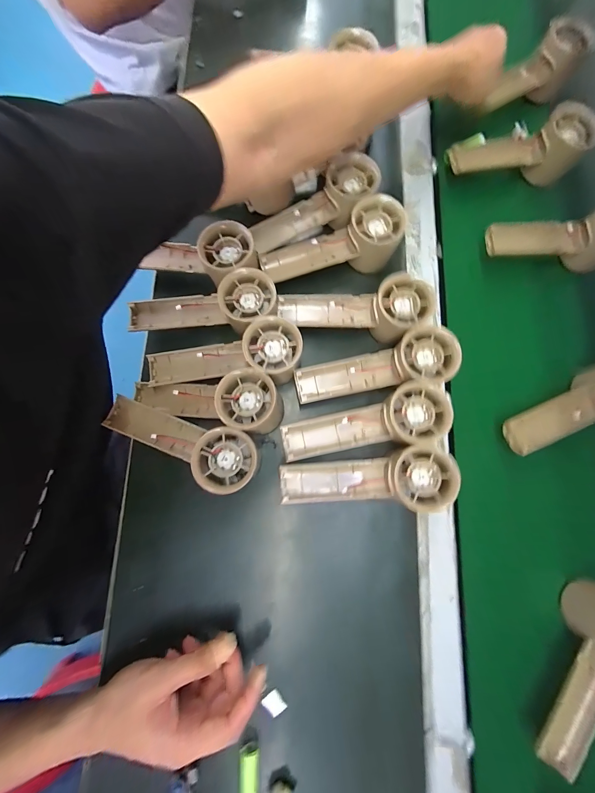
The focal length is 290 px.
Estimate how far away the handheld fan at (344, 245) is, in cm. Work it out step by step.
Endpoints: (273, 282), (404, 208)
True span ≈ 17.3 cm
Apparent span = √((404 − 273)² + (282 − 208)²) = 150 px
Depth = focal length × true span ÷ apparent span = 290 × 17.3 ÷ 150 = 33.4 cm
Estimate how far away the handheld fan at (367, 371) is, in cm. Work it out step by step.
Endpoints: (293, 377), (461, 351)
True span ≈ 17.2 cm
Apparent span = √((461 − 293)² + (377 − 351)²) = 170 px
Depth = focal length × true span ÷ apparent span = 290 × 17.2 ÷ 170 = 29.3 cm
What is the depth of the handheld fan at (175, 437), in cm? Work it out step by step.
Endpoints: (104, 422), (255, 472)
True span ≈ 15.1 cm
Apparent span = √((255 − 104)² + (472 − 422)²) = 159 px
Depth = focal length × true span ÷ apparent span = 290 × 15.1 ÷ 159 = 27.5 cm
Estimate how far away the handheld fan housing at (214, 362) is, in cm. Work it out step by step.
Endpoints: (147, 356), (301, 352)
True span ≈ 15.8 cm
Apparent span = √((301 − 147)² + (356 − 352)²) = 154 px
Depth = focal length × true span ÷ apparent span = 290 × 15.8 ÷ 154 = 29.8 cm
